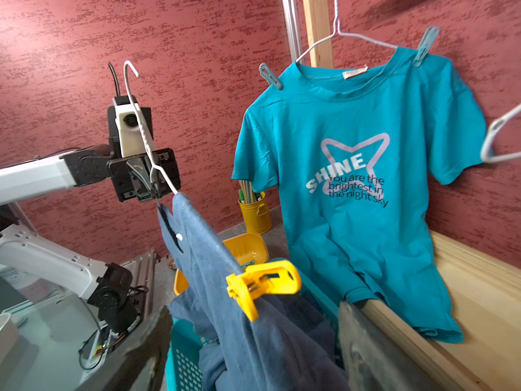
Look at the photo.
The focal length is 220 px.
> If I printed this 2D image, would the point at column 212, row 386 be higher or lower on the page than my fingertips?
Lower.
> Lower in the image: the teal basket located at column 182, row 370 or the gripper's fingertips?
The teal basket located at column 182, row 370.
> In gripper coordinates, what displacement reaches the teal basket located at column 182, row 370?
Left: 110 millimetres, down: 298 millimetres, forward: 130 millimetres.
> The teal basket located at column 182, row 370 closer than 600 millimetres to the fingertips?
Yes.
